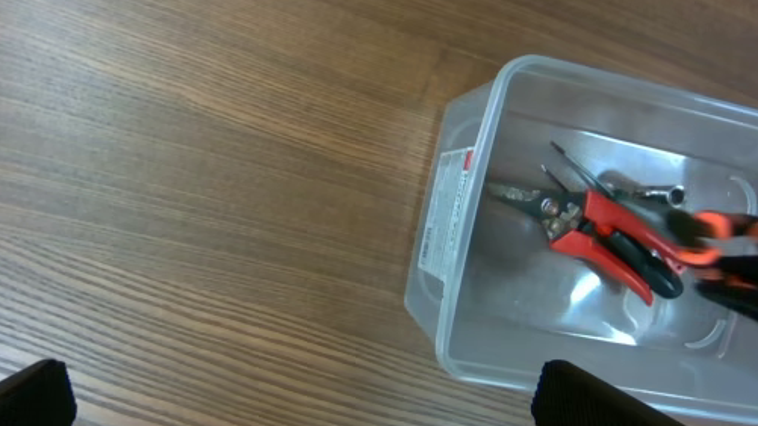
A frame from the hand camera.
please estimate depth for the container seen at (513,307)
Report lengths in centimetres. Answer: 38.0
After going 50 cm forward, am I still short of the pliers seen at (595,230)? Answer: nope
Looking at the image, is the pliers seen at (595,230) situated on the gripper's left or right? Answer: right
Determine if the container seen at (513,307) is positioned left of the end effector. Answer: nope
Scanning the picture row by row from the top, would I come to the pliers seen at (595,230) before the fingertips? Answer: yep
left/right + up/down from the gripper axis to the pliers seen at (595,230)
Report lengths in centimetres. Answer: right: 21.0; down: 9.8
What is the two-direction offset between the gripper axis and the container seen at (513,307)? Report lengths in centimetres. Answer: right: 15.8; down: 16.2
